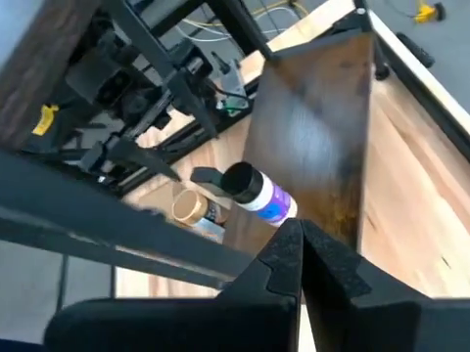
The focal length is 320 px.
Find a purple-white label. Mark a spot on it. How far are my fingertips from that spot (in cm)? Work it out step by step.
Where the fingertips would meet: pixel (301, 231), depth: about 10.9 cm
Purple-white label: pixel (274, 211), depth: about 38.9 cm
Forward = object depth - fingertip depth = 38.9 - 10.9 = 28.0 cm
Right of the fingertips: about -0.6 cm
Down from the fingertips: about 2.4 cm
Total distance = sqrt(forward^2 + right^2 + down^2) = sqrt(28.0^2 + (-0.6)^2 + 2.4^2) = 28.1 cm
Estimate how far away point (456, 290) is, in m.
0.400
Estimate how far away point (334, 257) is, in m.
0.075
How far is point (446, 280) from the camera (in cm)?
41.0
